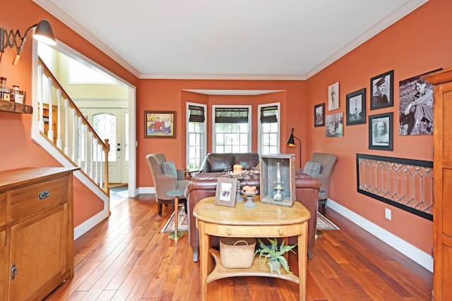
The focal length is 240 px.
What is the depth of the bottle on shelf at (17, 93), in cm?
205.7
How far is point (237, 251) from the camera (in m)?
1.942
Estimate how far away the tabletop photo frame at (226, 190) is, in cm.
196.3
